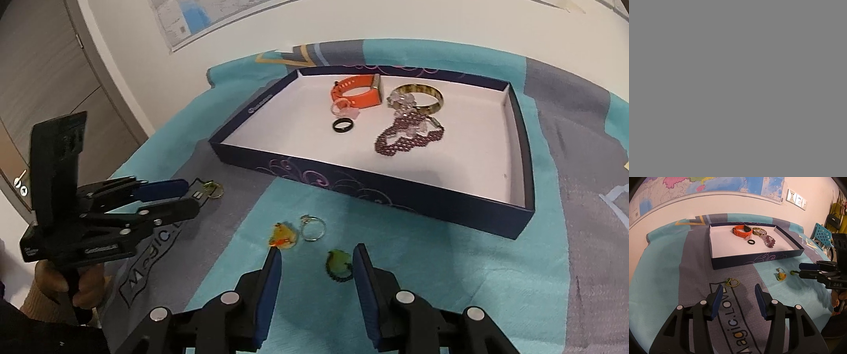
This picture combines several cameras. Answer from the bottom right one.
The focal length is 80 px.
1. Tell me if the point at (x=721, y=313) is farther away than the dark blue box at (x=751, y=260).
No
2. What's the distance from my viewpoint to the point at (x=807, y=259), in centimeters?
About 24.0 cm from the camera.
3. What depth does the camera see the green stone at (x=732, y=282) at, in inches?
It's roughly 6.1 in from the lens.
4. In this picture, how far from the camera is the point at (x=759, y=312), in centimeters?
Looks like 11.9 cm.
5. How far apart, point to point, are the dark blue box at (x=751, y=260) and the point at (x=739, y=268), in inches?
I get 1.2 in.
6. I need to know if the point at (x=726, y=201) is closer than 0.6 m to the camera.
Yes
